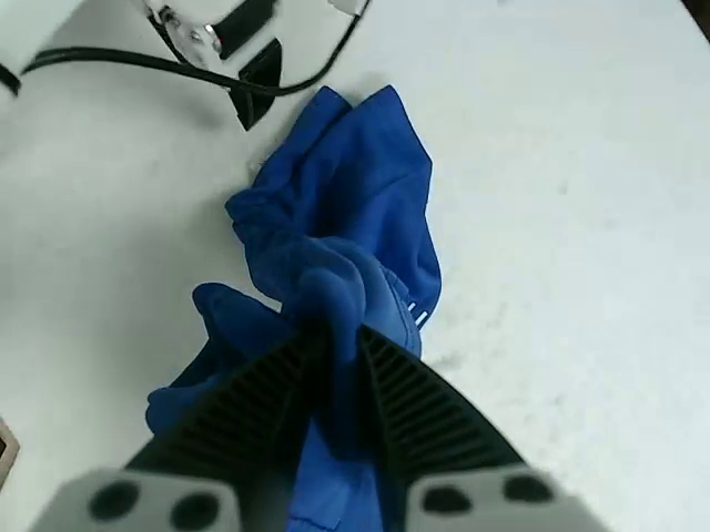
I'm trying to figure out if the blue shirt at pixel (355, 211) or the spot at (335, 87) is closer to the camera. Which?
blue shirt at pixel (355, 211)
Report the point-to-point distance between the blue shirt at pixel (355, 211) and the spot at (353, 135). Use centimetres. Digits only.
4.8
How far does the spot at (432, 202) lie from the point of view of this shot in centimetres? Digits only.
31.4
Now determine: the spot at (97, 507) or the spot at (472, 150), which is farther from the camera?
spot at (472, 150)
